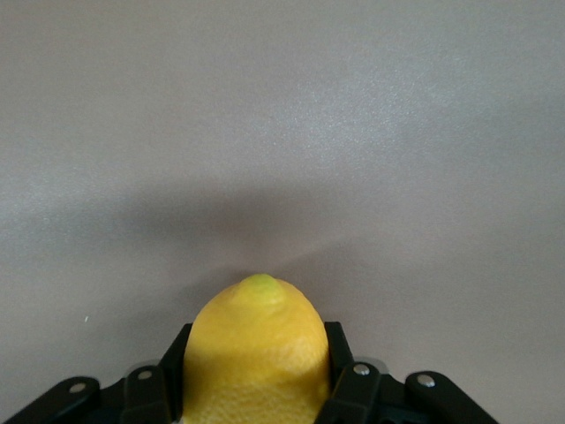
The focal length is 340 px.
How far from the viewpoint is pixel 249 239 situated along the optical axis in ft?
0.576

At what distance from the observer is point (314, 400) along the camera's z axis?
116 mm

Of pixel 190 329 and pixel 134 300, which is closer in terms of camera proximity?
pixel 190 329

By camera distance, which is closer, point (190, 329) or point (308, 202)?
point (190, 329)

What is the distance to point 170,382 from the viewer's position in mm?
118

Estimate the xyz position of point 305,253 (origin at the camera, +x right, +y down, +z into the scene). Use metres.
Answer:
(0.011, 0.020, 0.177)

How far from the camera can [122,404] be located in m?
0.105

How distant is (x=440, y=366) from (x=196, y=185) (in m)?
0.163

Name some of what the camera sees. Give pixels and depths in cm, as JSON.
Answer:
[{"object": "yellow lemon", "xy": [257, 339], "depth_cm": 12.1}]

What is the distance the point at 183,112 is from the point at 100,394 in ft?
0.404

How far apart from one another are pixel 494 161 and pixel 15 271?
25.4 centimetres

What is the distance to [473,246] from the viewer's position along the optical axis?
17.6 cm

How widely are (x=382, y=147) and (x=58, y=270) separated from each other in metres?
0.179

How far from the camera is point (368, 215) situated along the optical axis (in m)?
0.174

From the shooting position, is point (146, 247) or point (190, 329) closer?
point (190, 329)

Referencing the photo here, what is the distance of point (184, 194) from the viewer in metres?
0.173

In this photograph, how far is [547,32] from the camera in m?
0.163

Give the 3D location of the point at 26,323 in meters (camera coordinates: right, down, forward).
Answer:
(-0.138, 0.059, 0.181)
